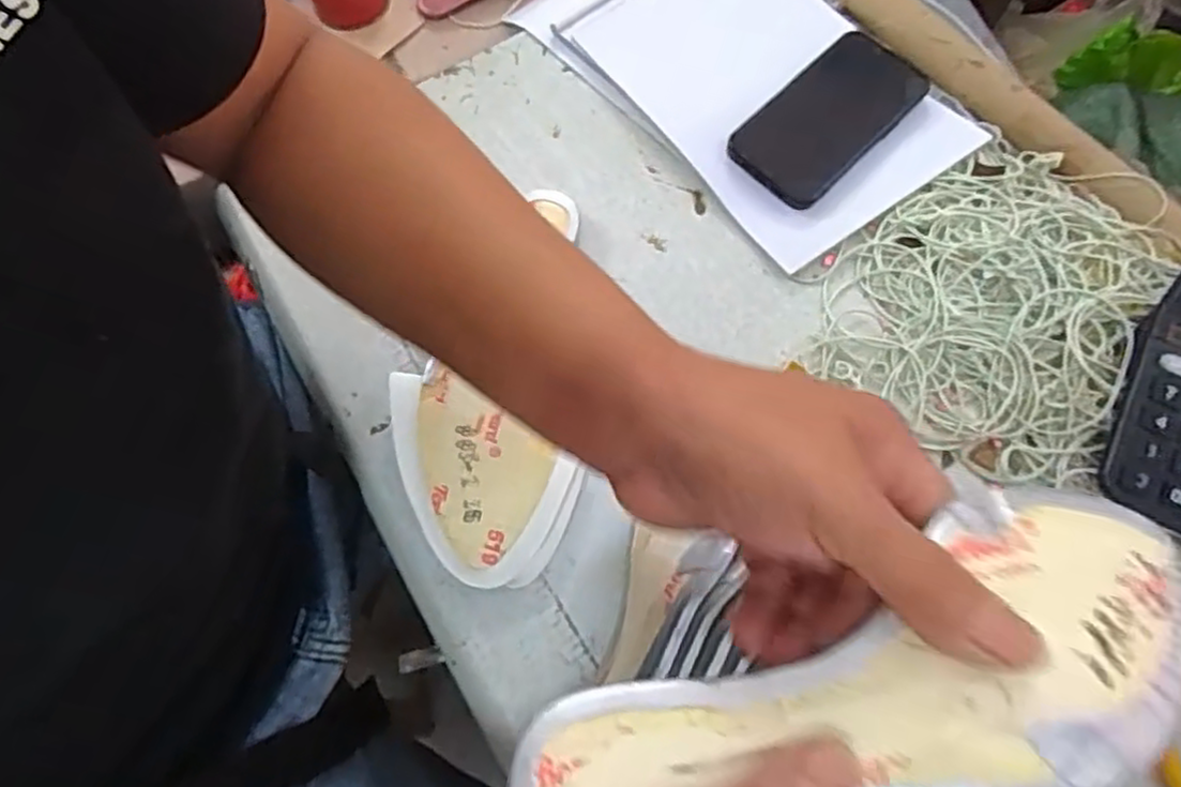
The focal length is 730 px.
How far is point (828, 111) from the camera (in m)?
0.522
